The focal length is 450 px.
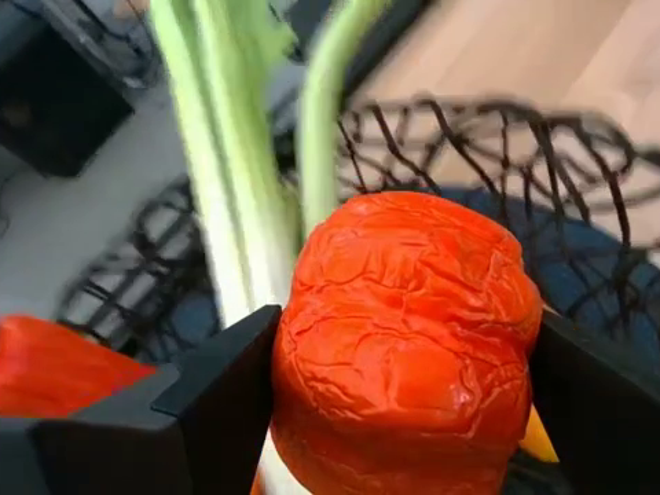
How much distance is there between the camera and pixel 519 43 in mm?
349

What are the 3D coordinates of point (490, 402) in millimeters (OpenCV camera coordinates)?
(27, 26, 73)

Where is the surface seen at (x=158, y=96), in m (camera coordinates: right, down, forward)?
(-0.849, -0.750, 2.271)

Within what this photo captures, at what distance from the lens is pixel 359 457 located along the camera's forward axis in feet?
0.252

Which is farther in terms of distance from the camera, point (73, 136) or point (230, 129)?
point (73, 136)

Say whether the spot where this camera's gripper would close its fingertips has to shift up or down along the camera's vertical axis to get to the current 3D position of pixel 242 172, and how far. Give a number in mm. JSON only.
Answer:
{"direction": "up", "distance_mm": 51}

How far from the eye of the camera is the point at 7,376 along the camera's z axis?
6.91 inches

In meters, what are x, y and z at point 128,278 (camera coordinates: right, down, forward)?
(-0.103, 0.016, 0.235)

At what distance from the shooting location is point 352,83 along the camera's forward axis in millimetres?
385

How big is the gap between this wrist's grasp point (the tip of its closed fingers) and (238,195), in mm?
110

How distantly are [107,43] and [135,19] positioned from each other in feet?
0.651

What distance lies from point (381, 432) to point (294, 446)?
2.2 centimetres

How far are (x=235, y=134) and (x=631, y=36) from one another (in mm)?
306

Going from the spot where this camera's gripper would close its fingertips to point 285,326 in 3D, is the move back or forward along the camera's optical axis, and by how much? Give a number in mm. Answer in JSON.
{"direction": "back", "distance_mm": 20}

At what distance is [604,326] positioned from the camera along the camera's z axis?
194 millimetres

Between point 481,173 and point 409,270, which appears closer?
point 409,270

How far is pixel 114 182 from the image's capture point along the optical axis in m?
2.039

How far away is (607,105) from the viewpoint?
0.951 feet

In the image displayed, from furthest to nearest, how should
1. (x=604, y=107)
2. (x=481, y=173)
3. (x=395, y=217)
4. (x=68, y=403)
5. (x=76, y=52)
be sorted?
(x=76, y=52)
(x=604, y=107)
(x=481, y=173)
(x=68, y=403)
(x=395, y=217)

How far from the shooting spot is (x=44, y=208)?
2.152m

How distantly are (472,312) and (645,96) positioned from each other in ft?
0.968

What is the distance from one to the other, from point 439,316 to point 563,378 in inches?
1.09

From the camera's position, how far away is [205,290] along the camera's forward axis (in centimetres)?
26.2

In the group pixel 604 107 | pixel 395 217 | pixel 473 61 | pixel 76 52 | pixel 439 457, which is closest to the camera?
pixel 439 457

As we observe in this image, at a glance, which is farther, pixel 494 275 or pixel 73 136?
pixel 73 136

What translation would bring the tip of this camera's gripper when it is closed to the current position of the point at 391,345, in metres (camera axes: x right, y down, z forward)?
(-0.006, -0.003, -0.033)

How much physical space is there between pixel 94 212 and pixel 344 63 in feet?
6.744
